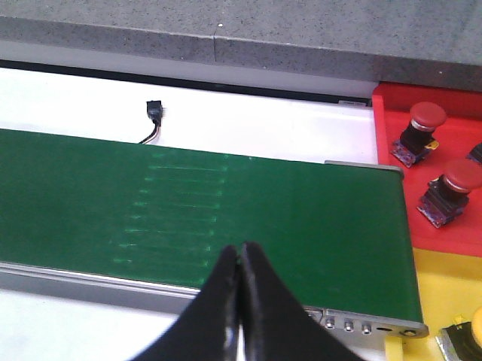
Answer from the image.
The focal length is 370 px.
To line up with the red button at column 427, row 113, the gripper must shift right.
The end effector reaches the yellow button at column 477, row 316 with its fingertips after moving 18 cm to the right, 13 cm down and 13 cm forward.
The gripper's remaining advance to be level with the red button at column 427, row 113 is 31 cm.
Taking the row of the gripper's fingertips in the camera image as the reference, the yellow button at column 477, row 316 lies below it.
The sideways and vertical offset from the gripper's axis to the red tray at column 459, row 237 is 23 cm to the right and 13 cm down.
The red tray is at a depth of 40 cm.
